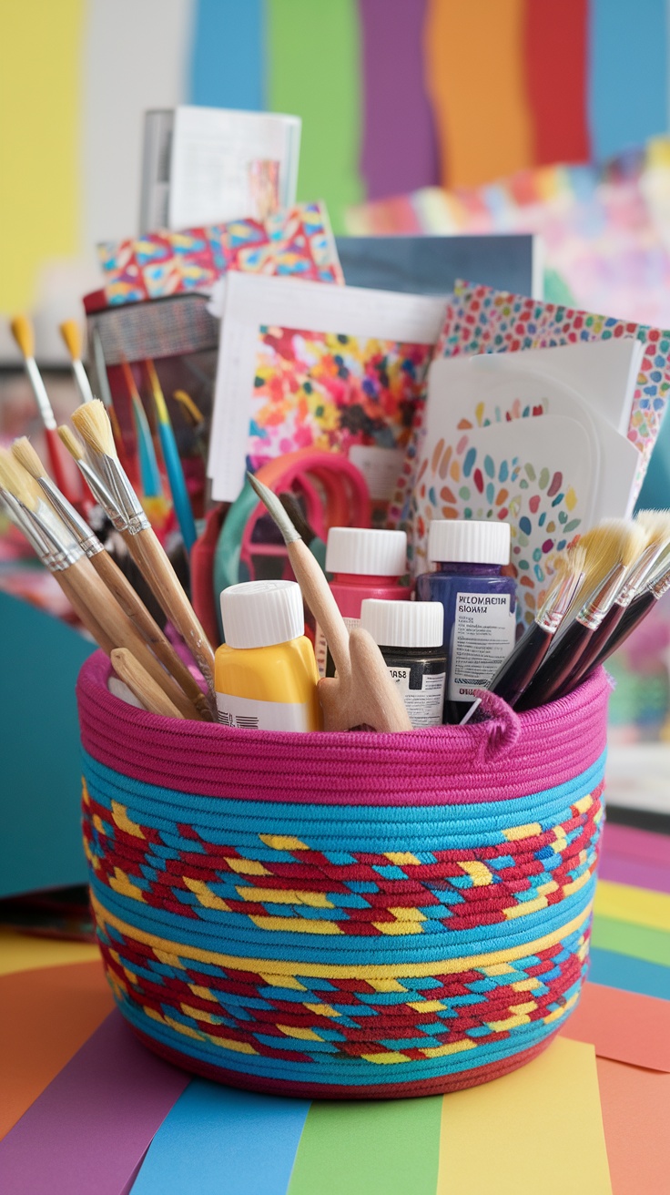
Which is farther away in this picture, the colorful woven rope basket at (x=343, y=893) or the patterned greeting card at (x=222, y=253)? Answer in a sentence.
Given the colorful woven rope basket at (x=343, y=893) and the patterned greeting card at (x=222, y=253), the farther one from the lens is the patterned greeting card.
width check, the colorful woven rope basket at (x=343, y=893) vs 8 cm: is it wider
Yes or no?
yes
Does the purple paint bottle at (x=470, y=602) fit in 8 cm of space side to side? Yes or no?
yes
